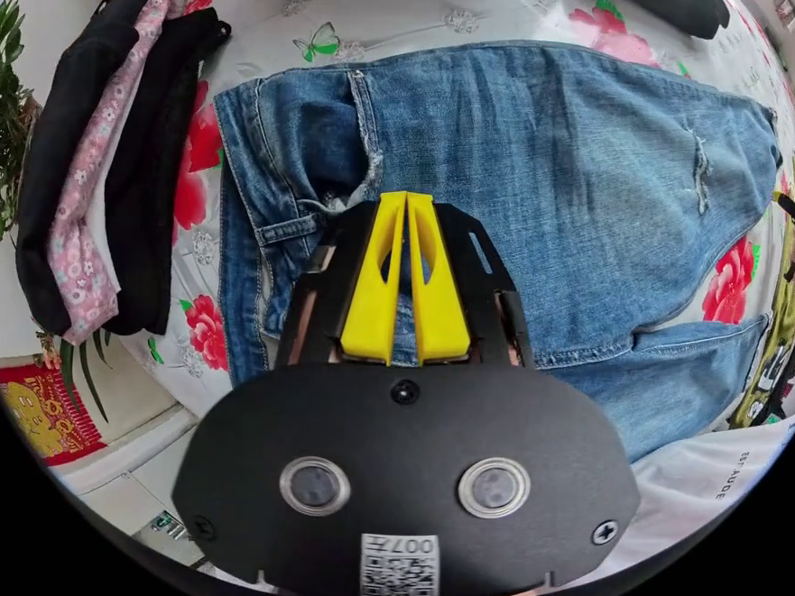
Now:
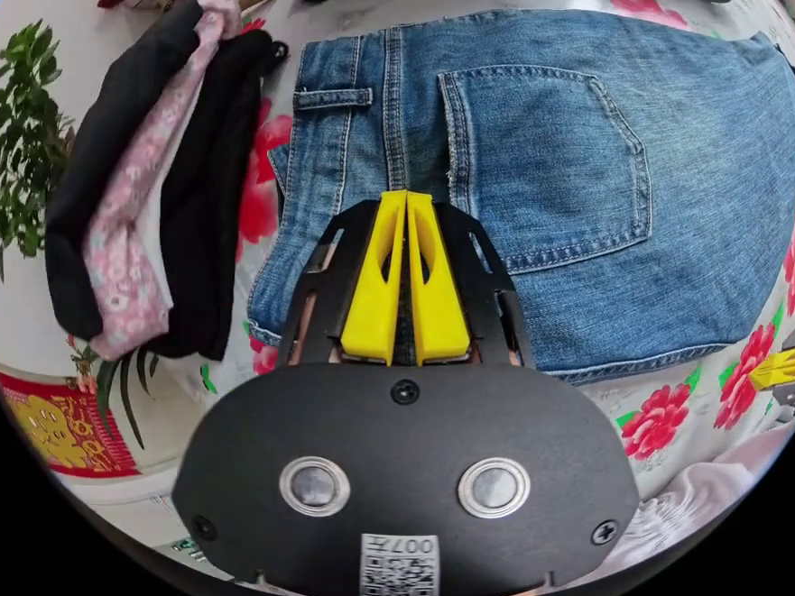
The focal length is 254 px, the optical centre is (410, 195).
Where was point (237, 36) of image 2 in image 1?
[183, 16]
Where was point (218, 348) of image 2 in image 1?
[161, 324]
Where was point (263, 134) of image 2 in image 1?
[197, 121]
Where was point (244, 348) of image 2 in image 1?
[182, 324]
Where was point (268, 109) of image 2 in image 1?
[204, 94]
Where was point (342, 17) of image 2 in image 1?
[287, 0]
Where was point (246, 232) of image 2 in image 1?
[180, 218]
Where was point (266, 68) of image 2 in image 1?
[206, 50]
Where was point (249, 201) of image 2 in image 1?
[183, 188]
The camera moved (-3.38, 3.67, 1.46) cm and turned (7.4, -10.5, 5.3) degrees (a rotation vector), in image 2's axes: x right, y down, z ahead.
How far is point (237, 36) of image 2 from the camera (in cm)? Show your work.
Match in image 1: (183, 16)
Lens distortion: too large to triangulate
Estimated depth ≈ 22.4 cm
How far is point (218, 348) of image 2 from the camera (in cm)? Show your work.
Match in image 1: (161, 324)
Lens distortion: too large to triangulate
Estimated depth ≈ 18.6 cm
